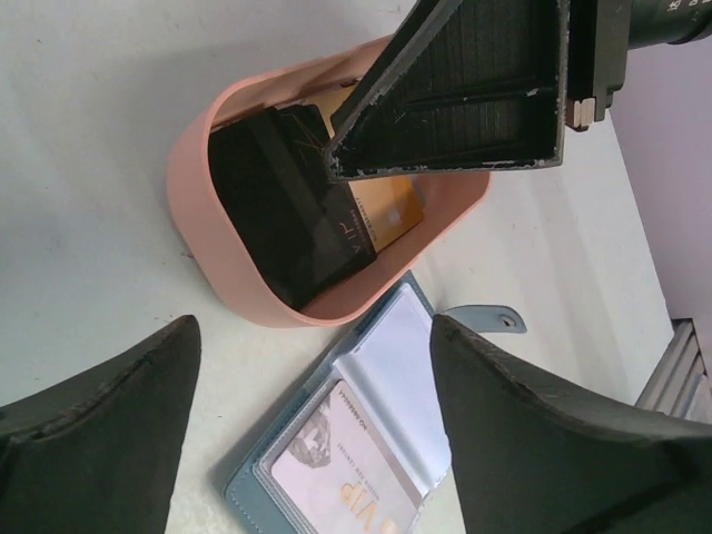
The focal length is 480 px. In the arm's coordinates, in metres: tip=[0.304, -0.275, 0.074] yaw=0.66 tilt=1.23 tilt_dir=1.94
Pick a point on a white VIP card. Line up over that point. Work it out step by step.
White VIP card: pixel (338, 473)
Spot straight below the gripper: (215, 341)
Error right in the image ≈ 0.060 m
Error up in the image ≈ -0.057 m
Image right, in the arm's axes = (cos(yaw), sin(yaw)) = (cos(0.66), sin(0.66)) = (0.790, 0.613)
Image up, in the arm's axes = (-sin(yaw), cos(yaw)) = (-0.613, 0.790)
Move = error right · image right + error up · image up = 0.060 · (0.790, 0.613) + (-0.057) · (-0.613, 0.790) = (0.082, -0.008) m
Goal = tip + move = (0.304, -0.275) + (0.082, -0.008) = (0.386, -0.283) m
Length of the move = √(0.082² + (-0.008)²) = 0.082 m
Lined up to begin with (within 0.02 m)? 0.082 ≥ 0.02, so no
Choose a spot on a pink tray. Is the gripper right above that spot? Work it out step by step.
Pink tray: pixel (453, 191)
Spot straight below the gripper: (215, 341)
Error right in the image ≈ 0.140 m
Error up in the image ≈ 0.097 m
Image right, in the arm's axes = (cos(yaw), sin(yaw)) = (cos(0.66), sin(0.66)) = (0.790, 0.613)
Image up, in the arm's axes = (-sin(yaw), cos(yaw)) = (-0.613, 0.790)
Move = error right · image right + error up · image up = 0.140 · (0.790, 0.613) + 0.097 · (-0.613, 0.790) = (0.051, 0.162) m
Goal = tip + move = (0.304, -0.275) + (0.051, 0.162) = (0.355, -0.113) m
Length of the move = √(0.051² + 0.162²) = 0.170 m
Lined up (within 0.02 m)? 0.170 ≥ 0.02, so no
